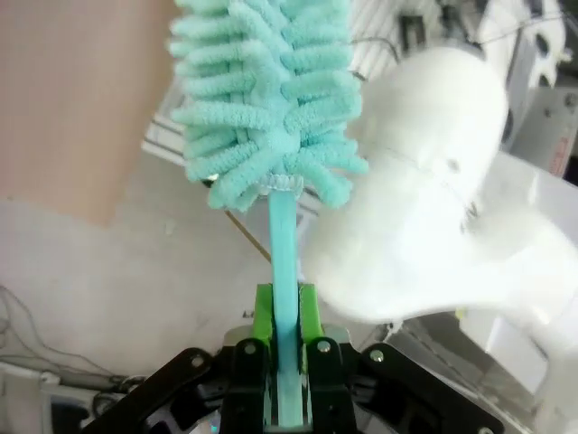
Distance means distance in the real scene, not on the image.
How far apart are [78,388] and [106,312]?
0.560 metres

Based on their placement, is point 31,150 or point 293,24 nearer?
point 293,24

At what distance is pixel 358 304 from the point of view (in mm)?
251

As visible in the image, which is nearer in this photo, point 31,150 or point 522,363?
point 31,150

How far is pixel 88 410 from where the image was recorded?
1268mm

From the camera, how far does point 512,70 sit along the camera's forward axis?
699 mm

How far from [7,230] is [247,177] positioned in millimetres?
1421

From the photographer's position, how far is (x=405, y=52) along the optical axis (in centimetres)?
63.2

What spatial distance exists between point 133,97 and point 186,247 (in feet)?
3.838

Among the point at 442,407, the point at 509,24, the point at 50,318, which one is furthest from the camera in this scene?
the point at 50,318

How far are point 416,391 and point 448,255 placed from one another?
0.545ft

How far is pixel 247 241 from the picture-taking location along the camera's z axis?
1.572 metres

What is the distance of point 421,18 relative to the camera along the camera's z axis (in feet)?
1.909

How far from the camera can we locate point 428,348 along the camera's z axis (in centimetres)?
228.7

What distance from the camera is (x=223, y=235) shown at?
1.492 m

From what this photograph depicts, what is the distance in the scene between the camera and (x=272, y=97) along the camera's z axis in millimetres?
103

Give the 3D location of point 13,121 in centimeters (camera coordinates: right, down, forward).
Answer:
(-29.7, -10.8, 25.1)

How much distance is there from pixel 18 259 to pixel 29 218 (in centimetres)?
20.6

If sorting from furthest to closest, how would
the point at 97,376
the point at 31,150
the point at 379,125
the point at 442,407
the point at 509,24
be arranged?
the point at 97,376 → the point at 509,24 → the point at 31,150 → the point at 379,125 → the point at 442,407

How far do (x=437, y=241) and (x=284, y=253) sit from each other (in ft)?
0.507

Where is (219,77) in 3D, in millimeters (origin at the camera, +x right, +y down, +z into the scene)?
(-24, -50, 105)

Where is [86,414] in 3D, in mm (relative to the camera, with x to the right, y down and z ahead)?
(-1037, 983, 1237)

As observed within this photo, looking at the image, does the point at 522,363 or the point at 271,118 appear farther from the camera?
the point at 522,363
